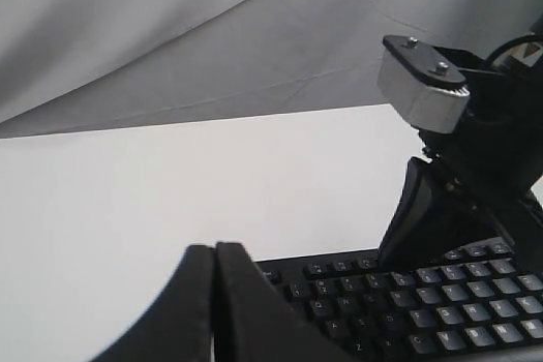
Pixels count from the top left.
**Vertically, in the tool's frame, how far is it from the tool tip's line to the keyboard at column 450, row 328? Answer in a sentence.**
Seen from the wrist camera, the keyboard sits off the gripper axis vertically, at 15cm down.

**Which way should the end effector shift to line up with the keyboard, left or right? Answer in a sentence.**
From the hand's current position, the keyboard is to the right.

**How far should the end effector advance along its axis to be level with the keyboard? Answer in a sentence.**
The forward offset of the keyboard from the gripper's fingertips along the gripper's axis is 18cm.

